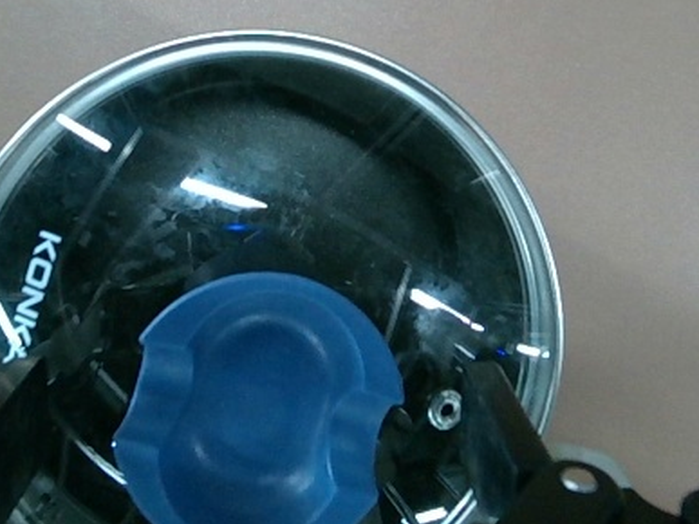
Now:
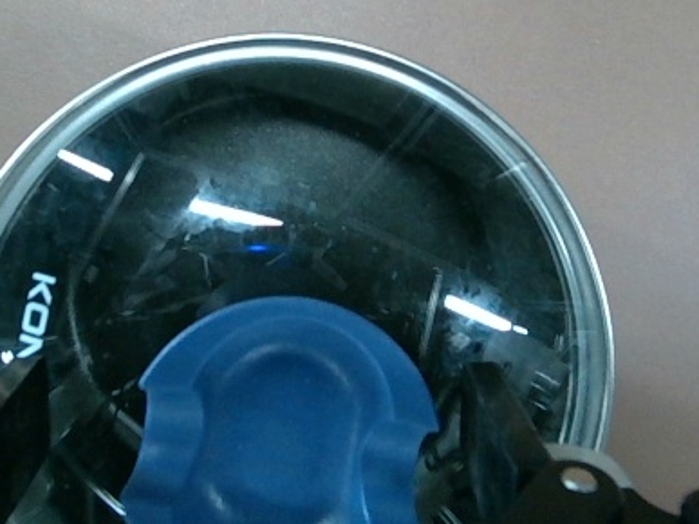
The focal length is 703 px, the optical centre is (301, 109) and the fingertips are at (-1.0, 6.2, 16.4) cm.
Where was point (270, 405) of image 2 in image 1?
[252, 369]
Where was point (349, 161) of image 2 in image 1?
[334, 154]
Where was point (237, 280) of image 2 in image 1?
[229, 255]
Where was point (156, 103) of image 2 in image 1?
[163, 83]
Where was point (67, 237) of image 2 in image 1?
[75, 201]
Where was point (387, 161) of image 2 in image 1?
[370, 158]
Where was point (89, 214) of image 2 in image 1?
[95, 180]
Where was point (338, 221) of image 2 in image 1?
[320, 209]
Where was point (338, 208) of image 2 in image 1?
[320, 197]
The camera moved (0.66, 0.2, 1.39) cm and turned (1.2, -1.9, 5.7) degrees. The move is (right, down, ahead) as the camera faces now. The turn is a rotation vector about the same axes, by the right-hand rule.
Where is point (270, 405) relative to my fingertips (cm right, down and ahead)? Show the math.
In image 1: (252, 369)
Lens distortion: small
Without the rotation = (252, 369) rotated by (-1.2, 1.9, -5.7) degrees = (302, 388)
Disparity in x = 302 - 270 = 32 px
Pixels from centre = 302 - 301 = 1 px
Depth = (focal length × move right - pixels from centre × move ahead) / disparity = (703 × 0.66 - 1 × 1.39) / 32 = (463.98 - 1.39) / 32 = 462.59 / 32 = 14.5 cm
Right of the camera = (x - centre x) × depth / focal length = (270 - 301) × 14.5 / 703 = -0.6 cm
Down from the camera = (y - centre y) × depth / focal length = (405 - 109) × 14.5 / 703 = 6.1 cm
From the fingertips = (right, down, depth) - fingertips = (-0.6, 6.1, 14.5) - (-1.0, 6.2, 16.4) = (0.4, -0.1, -1.9) cm
Between the fingers? yes
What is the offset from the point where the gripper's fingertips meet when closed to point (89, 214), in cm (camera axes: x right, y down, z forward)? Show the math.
In image 1: (95, 180)
Lens distortion: small
Without the rotation = (95, 180) rotated by (-1.2, 1.9, -5.7) degrees = (128, 213)
Disparity in x = 128 - 89 = 39 px
Pixels from centre = 128 - 301 = -173 px
Depth = (focal length × move right - pixels from centre × move ahead) / disparity = (703 × 0.66 - (-173) × 1.39) / 39 = (463.98 - (-240.47)) / 39 = 704.45 / 39 = 18.1 cm
Right of the camera = (x - centre x) × depth / focal length = (89 - 301) × 18.1 / 703 = -5.5 cm
Down from the camera = (y - centre y) × depth / focal length = (214 - 109) × 18.1 / 703 = 2.7 cm
From the fingertips = (right, down, depth) - fingertips = (-5.5, 2.7, 18.1) - (-1.0, 6.2, 16.4) = (-4.5, -3.5, 1.7) cm
Between the fingers? no
